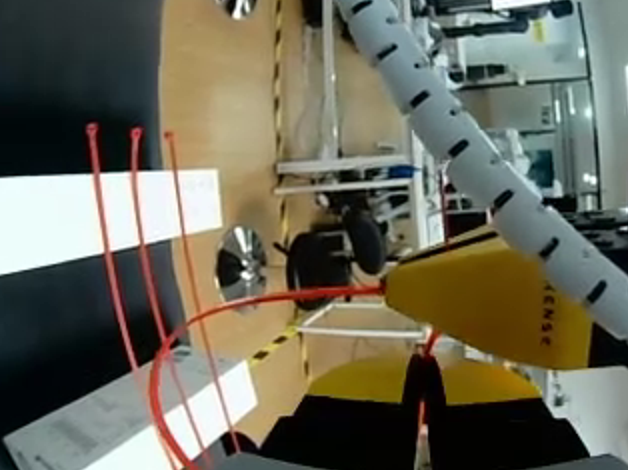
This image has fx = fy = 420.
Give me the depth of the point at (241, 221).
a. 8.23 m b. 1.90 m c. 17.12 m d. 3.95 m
b
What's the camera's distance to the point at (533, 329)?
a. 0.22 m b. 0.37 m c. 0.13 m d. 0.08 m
d
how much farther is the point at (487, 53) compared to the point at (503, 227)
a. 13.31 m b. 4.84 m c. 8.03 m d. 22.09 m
b
